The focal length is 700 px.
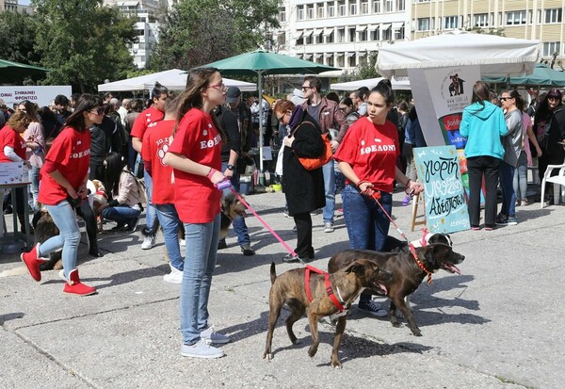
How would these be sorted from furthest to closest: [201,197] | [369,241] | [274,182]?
1. [274,182]
2. [369,241]
3. [201,197]

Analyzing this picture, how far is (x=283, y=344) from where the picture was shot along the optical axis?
5160 mm

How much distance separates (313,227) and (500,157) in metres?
2.76

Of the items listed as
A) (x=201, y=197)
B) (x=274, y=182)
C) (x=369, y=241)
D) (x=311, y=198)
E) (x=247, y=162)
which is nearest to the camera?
(x=201, y=197)

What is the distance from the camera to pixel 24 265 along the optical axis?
795 centimetres

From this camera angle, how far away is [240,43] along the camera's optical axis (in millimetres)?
58938

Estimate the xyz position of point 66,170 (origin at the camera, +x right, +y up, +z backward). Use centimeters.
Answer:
(-203, 22, -659)

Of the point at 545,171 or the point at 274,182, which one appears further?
the point at 274,182

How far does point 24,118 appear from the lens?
31.3 feet

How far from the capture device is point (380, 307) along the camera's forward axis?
6.09 metres

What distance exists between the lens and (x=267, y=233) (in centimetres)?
967

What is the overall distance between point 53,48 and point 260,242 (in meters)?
54.7

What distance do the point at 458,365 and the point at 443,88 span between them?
21.7 ft

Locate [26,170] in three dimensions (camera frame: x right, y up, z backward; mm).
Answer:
(-3026, 290, -8289)

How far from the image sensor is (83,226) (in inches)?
404

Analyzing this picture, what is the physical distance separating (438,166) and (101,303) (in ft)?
16.5

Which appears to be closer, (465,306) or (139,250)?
(465,306)

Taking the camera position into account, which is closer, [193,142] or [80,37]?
[193,142]

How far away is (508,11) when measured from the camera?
73.6 m

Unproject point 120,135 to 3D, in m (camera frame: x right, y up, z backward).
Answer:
(-2.86, 1.04, -12.34)

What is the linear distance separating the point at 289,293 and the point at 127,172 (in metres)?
5.83

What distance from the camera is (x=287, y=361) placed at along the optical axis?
4.82m

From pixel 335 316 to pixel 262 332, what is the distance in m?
1.02
